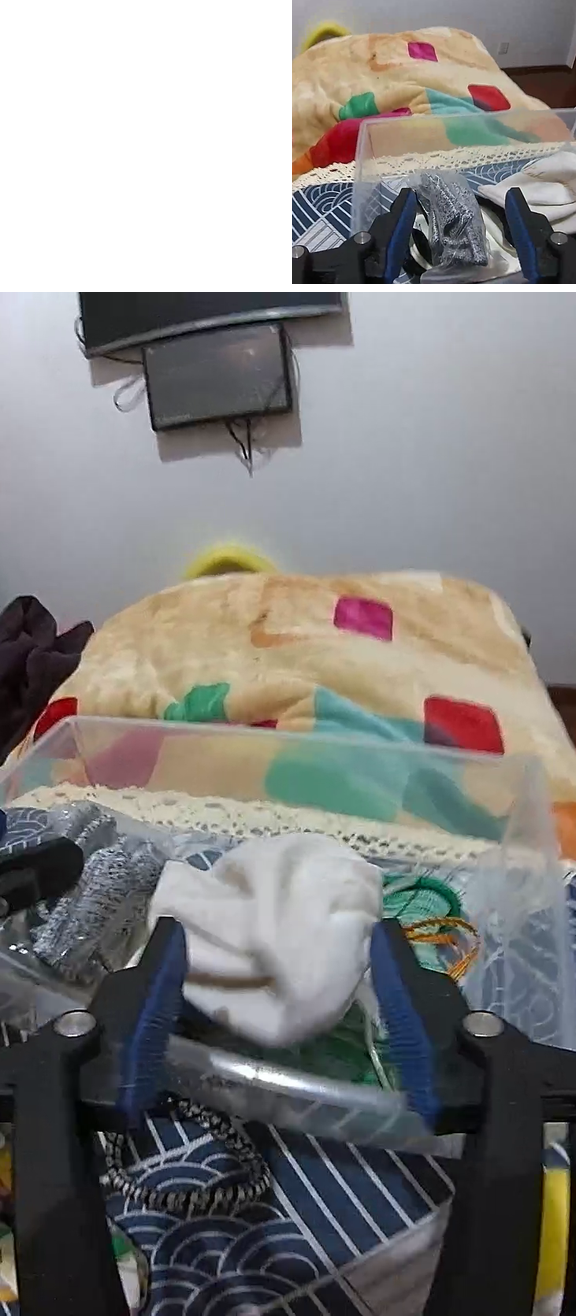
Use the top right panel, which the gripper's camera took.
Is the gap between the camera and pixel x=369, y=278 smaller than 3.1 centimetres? no
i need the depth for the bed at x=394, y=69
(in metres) around 0.553 metres
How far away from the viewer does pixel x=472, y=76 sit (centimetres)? around 59.3 centimetres
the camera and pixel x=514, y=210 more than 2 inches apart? yes
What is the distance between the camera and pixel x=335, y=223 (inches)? around 7.8 inches
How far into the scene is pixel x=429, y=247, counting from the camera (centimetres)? around 15.1 centimetres
